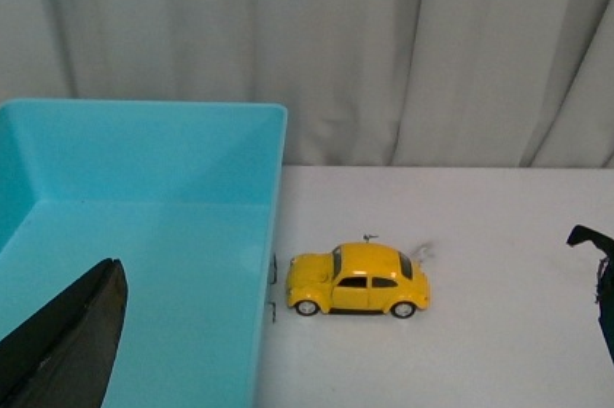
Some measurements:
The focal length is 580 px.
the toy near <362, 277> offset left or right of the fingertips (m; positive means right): 0.037
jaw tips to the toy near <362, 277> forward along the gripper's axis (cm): 23.1
